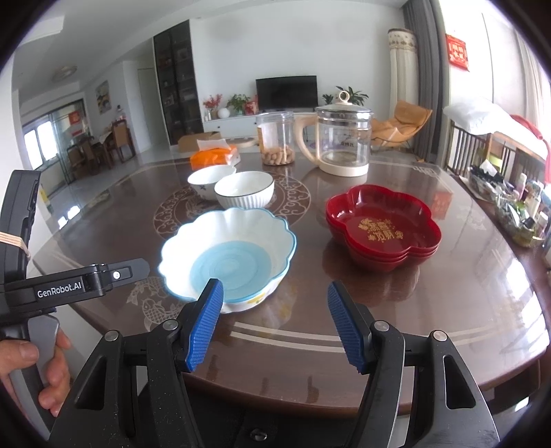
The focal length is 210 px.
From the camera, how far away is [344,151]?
499mm

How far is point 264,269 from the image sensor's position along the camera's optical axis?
275 millimetres

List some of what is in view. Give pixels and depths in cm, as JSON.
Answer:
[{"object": "scalloped bowl", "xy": [228, 255], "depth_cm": 30.3}, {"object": "red dishes", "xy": [384, 228], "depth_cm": 30.0}]

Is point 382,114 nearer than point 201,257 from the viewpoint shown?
No

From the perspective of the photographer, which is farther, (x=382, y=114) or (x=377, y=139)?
(x=382, y=114)

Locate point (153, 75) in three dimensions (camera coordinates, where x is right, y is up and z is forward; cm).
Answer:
(-257.1, 328.5, 318.0)

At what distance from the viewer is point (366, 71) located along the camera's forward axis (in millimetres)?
2057

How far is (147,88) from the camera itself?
3.16 metres

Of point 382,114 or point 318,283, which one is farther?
point 382,114

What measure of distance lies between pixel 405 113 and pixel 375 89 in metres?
0.77

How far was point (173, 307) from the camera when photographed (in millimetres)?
244

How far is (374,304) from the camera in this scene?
22.4cm

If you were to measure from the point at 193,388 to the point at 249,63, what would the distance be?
333.9 cm

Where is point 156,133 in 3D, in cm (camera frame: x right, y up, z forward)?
(-245.6, 201.1, 371.1)

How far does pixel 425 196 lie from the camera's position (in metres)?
0.41

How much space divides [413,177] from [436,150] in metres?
2.15

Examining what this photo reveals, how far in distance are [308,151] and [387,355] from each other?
0.57 metres

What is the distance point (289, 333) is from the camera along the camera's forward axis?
211mm
